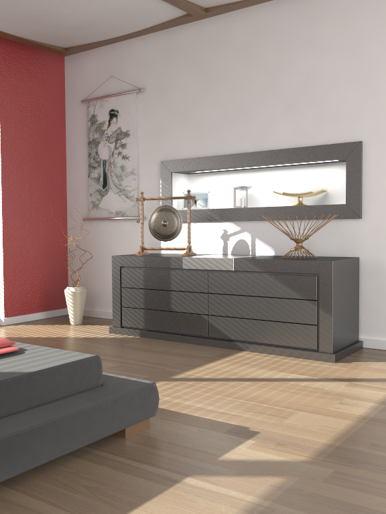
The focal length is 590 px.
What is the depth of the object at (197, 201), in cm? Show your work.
Endpoints: (182, 201), (208, 201)
Physical size ≈ 21.0 cm
Size in pixels = 208 − 182 = 26 px
Distance = focal length × physical size / size in pixels = 590 × 21.0 / 26 = 476.5 cm
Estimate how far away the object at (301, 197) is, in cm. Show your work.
Endpoints: (275, 193), (327, 191)
Physical size ≈ 37.7 cm
Size in pixels = √((327 − 275)² + (193 − 191)²) = 52 px
Distance = focal length × physical size / size in pixels = 590 × 37.7 / 52 = 427.8 cm
